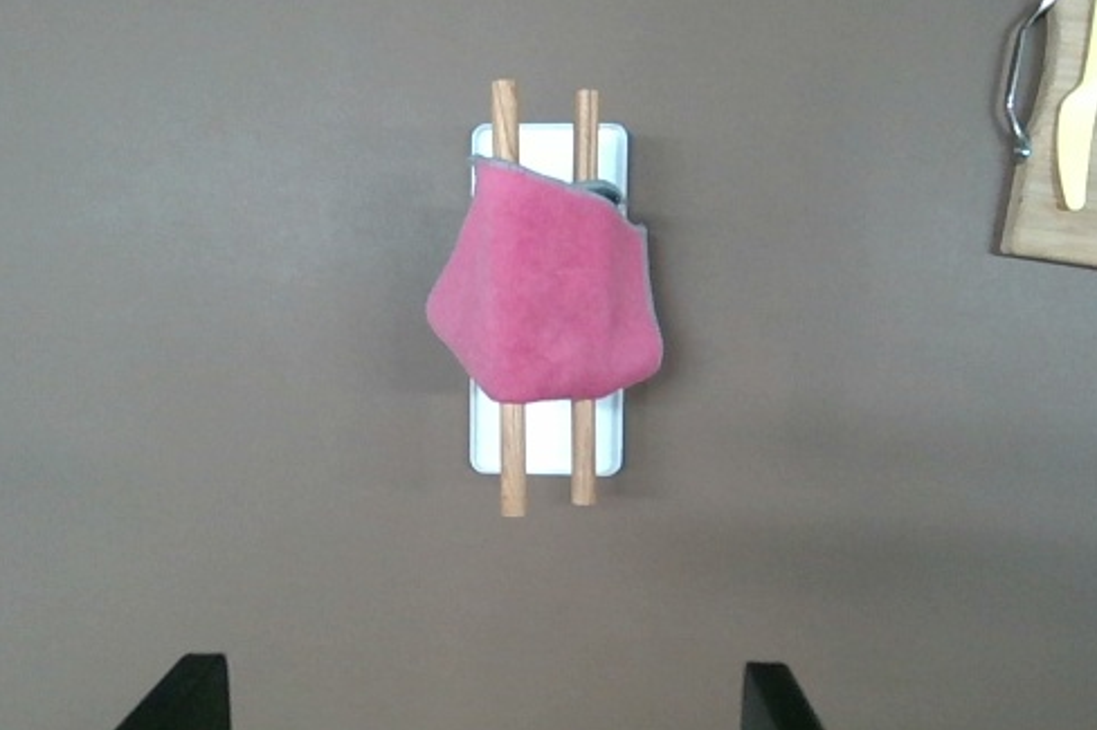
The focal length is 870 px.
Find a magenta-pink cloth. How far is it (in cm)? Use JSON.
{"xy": [542, 306], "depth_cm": 48.5}
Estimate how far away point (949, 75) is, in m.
0.58
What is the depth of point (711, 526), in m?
0.62
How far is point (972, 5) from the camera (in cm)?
57.9
